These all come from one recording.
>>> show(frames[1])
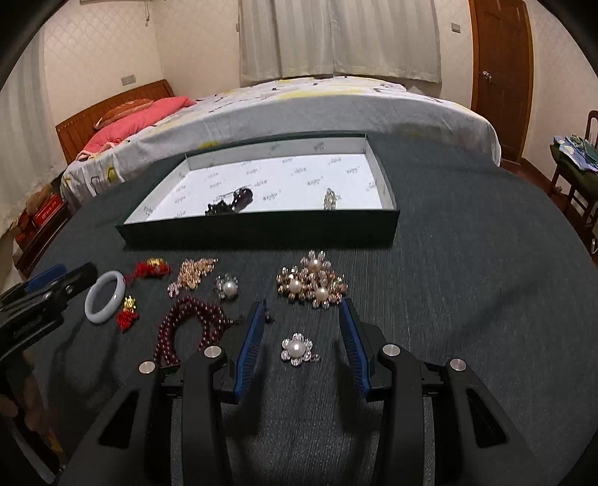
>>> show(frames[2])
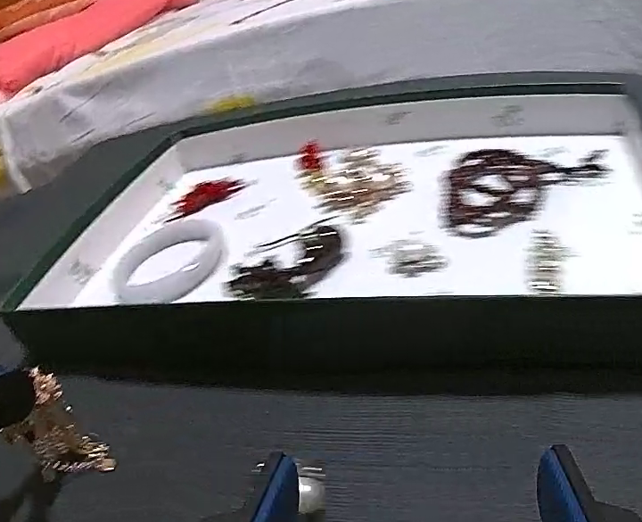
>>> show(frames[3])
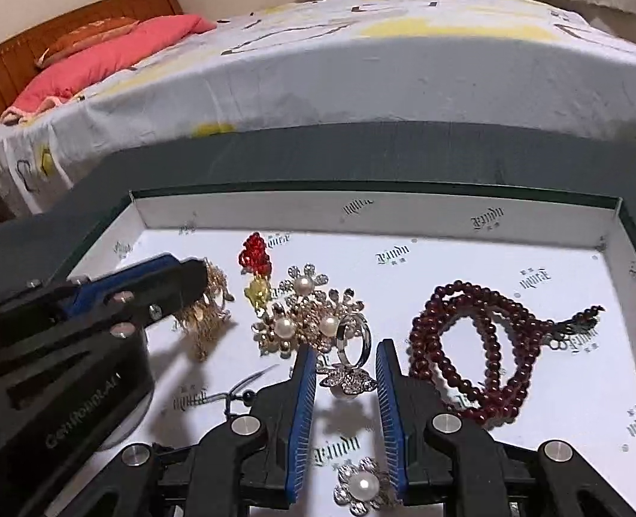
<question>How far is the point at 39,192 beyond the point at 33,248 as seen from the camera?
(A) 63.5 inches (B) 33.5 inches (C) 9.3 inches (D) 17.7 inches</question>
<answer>(D)</answer>
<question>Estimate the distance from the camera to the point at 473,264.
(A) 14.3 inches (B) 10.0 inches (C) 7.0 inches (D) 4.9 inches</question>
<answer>(C)</answer>
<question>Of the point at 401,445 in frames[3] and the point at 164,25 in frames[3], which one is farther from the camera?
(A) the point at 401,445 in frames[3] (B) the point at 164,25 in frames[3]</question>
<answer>(B)</answer>
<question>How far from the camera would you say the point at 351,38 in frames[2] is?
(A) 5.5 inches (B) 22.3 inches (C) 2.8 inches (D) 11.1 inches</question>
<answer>(B)</answer>
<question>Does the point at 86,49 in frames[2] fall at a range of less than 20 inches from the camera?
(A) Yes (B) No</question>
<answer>(B)</answer>
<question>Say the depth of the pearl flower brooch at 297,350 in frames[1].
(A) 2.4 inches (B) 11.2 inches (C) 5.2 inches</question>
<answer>(C)</answer>
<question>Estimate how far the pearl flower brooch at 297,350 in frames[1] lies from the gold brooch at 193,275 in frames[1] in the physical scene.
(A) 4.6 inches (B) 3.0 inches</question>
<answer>(A)</answer>
